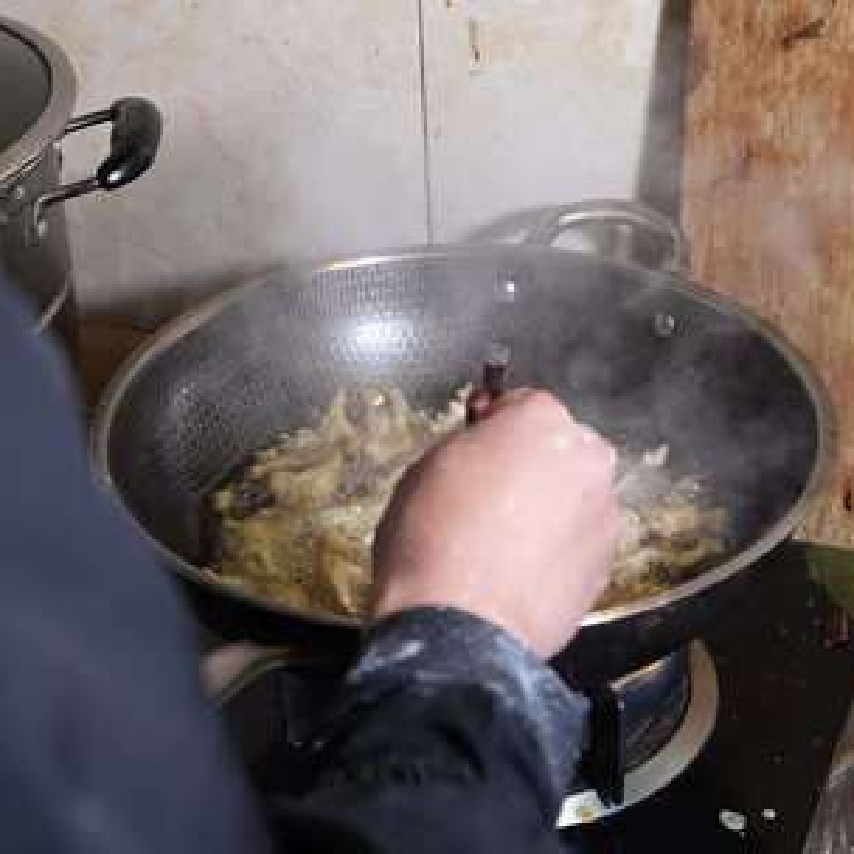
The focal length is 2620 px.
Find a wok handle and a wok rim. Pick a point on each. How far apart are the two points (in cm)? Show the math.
Wok handle: at (613, 217), depth ≈ 133.3 cm
Wok rim: at (445, 251), depth ≈ 130.9 cm
Gap in the image plane ≈ 8.9 cm
Depth gap = 133.3 - 130.9 = 2.4 cm
Total distance = √(gap in the image plane² + depth gap²) = √(8.9² + 2.4²) = 9.2 cm
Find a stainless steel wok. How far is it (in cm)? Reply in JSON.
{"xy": [436, 349], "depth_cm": 133.7}
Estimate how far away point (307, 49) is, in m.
1.396
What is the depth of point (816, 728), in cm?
122.3
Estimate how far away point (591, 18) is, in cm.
133.0
